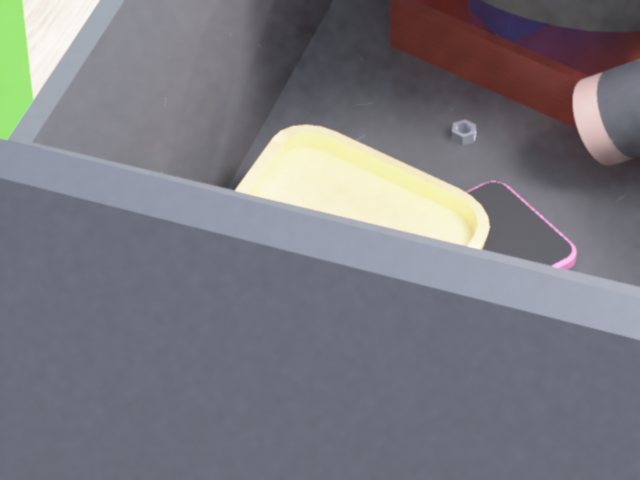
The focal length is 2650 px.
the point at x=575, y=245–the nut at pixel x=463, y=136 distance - 0.10 meters
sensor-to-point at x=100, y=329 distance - 1.01 meters
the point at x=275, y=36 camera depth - 1.47 meters
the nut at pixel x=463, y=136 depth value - 1.47 meters
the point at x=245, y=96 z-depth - 1.45 meters
